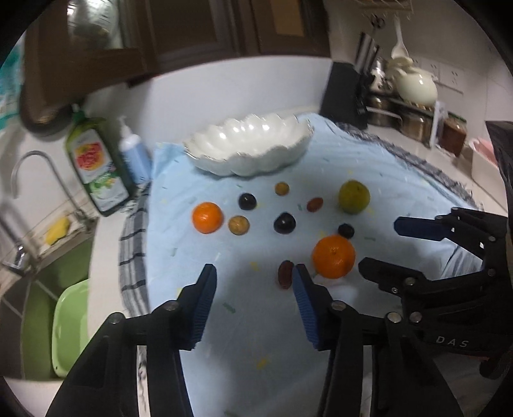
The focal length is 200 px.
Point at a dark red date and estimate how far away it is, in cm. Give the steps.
Pixel: (285, 273)
Edges: (283, 289), (286, 260)
Apparent size = sqrt((286 - 283)**2 + (289 - 260)**2) = 29 px
Real size ~ 3.1 cm
Distance from the camera = focal length * real size / apparent size = 200 * 3.1 / 29 = 21.4 cm
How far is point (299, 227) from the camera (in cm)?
26.1
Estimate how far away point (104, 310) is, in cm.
19.2
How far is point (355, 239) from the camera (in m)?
0.23
